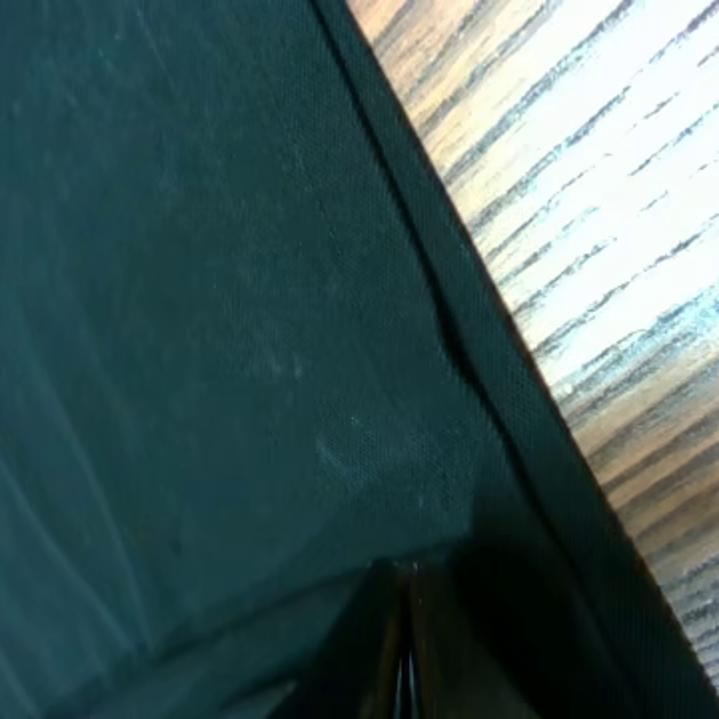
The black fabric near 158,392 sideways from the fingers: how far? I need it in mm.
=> 61 left
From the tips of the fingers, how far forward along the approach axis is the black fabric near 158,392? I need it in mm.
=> 69
